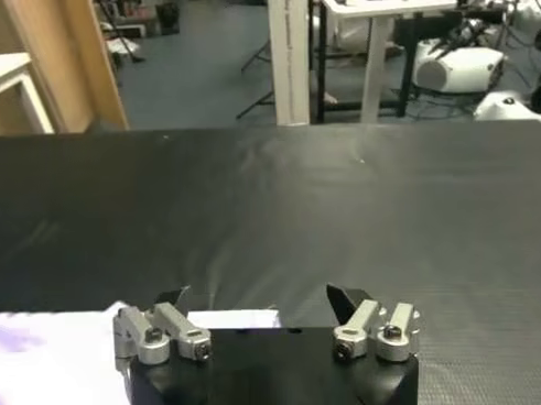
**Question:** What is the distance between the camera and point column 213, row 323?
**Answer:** 284 mm

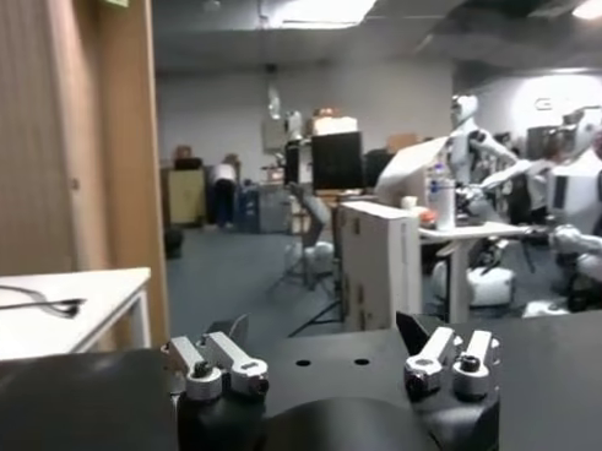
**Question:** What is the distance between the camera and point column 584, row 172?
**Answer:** 1849 mm

